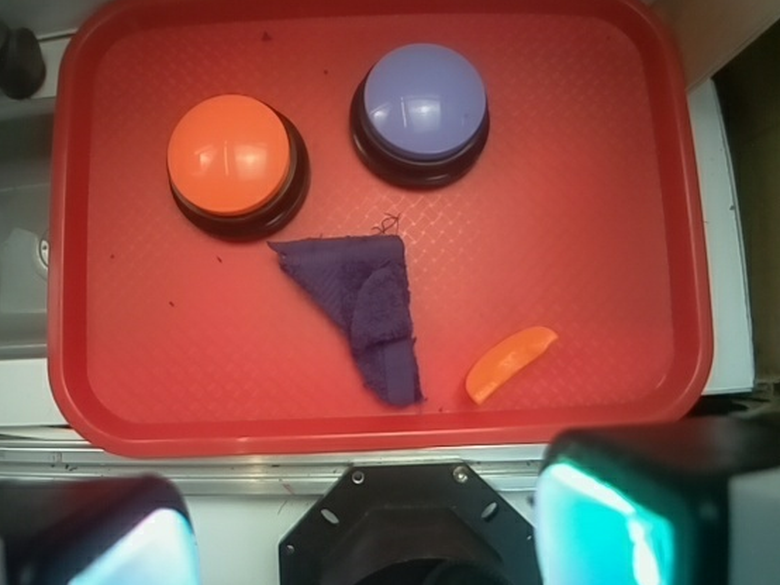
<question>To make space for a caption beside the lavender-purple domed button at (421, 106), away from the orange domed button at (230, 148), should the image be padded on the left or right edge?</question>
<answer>Right</answer>
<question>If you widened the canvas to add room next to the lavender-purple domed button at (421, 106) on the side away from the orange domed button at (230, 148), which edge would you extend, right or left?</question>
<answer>Right</answer>
